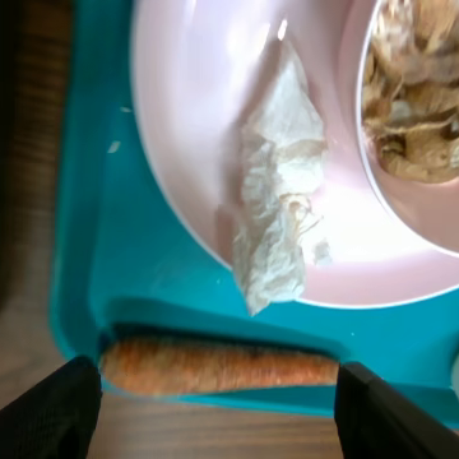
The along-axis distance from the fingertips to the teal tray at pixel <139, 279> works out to 8.9 cm.
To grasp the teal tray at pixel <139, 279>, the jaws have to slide left.
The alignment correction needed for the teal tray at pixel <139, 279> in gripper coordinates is 3.6 cm to the left and 3.0 cm down.
